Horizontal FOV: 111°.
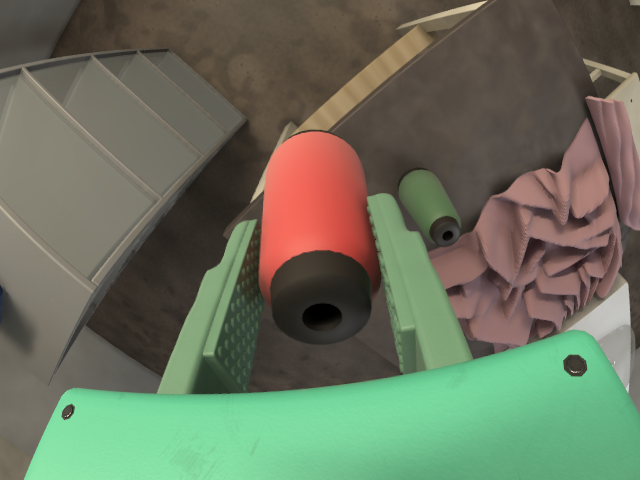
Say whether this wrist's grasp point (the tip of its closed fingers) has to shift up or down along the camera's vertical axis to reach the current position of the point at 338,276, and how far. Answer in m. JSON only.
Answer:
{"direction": "down", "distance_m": 0.020}

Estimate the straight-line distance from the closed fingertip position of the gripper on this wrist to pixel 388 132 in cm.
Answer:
27.8

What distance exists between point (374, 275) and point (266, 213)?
0.050 metres

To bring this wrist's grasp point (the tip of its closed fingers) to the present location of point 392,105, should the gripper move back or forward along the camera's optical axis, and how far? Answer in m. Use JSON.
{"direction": "forward", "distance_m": 0.218}

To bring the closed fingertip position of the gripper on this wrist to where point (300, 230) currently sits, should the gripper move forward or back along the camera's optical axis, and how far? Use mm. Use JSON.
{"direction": "back", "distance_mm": 47}

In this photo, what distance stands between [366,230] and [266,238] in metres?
0.034

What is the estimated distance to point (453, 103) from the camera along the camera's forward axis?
35.8 centimetres

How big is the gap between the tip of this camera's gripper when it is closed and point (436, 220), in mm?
206

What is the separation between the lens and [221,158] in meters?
1.115

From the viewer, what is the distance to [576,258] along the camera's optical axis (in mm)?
447

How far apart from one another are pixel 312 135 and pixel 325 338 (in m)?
0.111

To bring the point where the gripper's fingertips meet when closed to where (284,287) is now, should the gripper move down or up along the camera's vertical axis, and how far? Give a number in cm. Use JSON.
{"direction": "down", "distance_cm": 2.3}

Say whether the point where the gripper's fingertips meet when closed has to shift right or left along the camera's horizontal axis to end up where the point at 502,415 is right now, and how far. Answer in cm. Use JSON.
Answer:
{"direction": "right", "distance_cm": 2.6}

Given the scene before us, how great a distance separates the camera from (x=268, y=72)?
37.74 inches

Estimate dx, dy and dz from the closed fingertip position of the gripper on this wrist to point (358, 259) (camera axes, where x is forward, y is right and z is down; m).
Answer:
(-0.047, 0.013, 0.016)

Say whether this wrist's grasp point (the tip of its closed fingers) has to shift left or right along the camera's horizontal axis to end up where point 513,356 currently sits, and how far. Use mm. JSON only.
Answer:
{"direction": "right", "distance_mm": 31}

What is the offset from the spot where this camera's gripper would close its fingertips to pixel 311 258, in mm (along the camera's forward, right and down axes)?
(-52, -1, 15)

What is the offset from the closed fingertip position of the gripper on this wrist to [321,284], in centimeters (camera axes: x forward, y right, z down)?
(-5.7, 0.2, 2.2)

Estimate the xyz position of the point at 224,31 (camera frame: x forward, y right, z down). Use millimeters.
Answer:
(879, -306, -668)

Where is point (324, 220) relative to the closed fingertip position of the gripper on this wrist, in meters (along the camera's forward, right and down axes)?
(-0.044, 0.003, 0.004)
